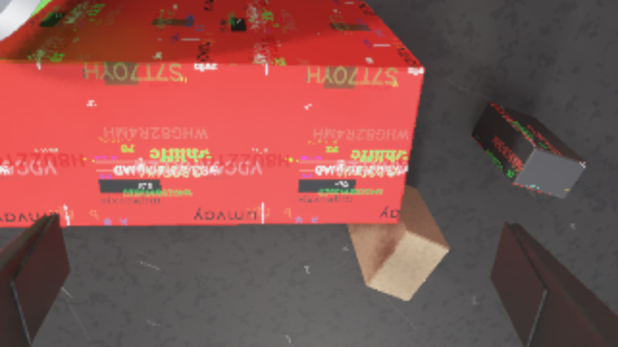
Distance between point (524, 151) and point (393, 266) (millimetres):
74
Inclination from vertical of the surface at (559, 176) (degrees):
90
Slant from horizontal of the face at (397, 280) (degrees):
0
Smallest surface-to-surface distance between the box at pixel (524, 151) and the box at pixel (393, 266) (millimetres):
38
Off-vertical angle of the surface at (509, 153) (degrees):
0
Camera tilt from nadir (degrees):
29
